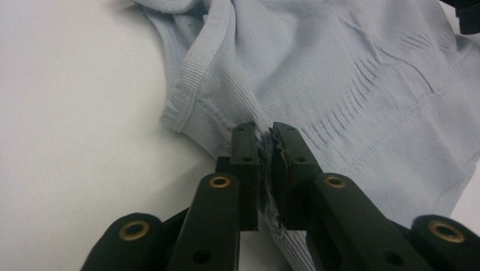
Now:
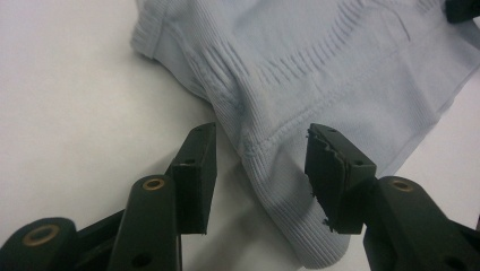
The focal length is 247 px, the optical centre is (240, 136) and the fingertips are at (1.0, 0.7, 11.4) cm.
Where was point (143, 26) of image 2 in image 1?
[174, 104]
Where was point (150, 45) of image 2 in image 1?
[180, 121]
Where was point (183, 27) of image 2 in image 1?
[218, 103]
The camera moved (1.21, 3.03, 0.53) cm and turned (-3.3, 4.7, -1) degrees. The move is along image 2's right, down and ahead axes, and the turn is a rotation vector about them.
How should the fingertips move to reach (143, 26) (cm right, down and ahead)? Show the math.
Same point in image 1: (174, 104)
Lens distortion: small
Without the rotation = (174, 104) rotated by (3.3, -4.7, 1) degrees = (152, 87)
Disparity in y = 87 - 26 = 61 px
Pixels from centre = 87 - 136 = -49 px
Depth = (focal length * move down - pixels from centre * move ahead) / disparity = (247 * 3.03 - (-49) * 0.53) / 61 = (748.41 - (-25.97)) / 61 = 774.38 / 61 = 12.7 cm
Right of the camera = (x - centre x) * depth / focal length = (143 - 240) * 12.7 / 247 = -5.0 cm
Down from the camera = (y - centre y) * depth / focal length = (26 - 136) * 12.7 / 247 = -5.7 cm
From the fingertips = (right, down, depth) - fingertips = (-5.0, -5.7, 12.7) - (1.0, 0.7, 11.4) = (-6.0, -6.4, 1.3) cm
Would closing now pinch that exact spot? no
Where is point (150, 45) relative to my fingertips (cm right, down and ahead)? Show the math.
Same point in image 1: (180, 121)
Lens distortion: small
Without the rotation = (180, 121) rotated by (3.3, -4.7, 1) degrees = (158, 105)
Disparity in y = 105 - 45 = 60 px
Pixels from centre = 105 - 136 = -31 px
Depth = (focal length * move down - pixels from centre * move ahead) / disparity = (247 * 3.03 - (-31) * 0.53) / 60 = (748.41 - (-16.43)) / 60 = 764.84 / 60 = 12.7 cm
Right of the camera = (x - centre x) * depth / focal length = (150 - 240) * 12.7 / 247 = -4.6 cm
Down from the camera = (y - centre y) * depth / focal length = (45 - 136) * 12.7 / 247 = -4.7 cm
From the fingertips = (right, down, depth) - fingertips = (-4.6, -4.7, 12.7) - (1.0, 0.7, 11.4) = (-5.6, -5.4, 1.3) cm
Would closing now pinch that exact spot? no
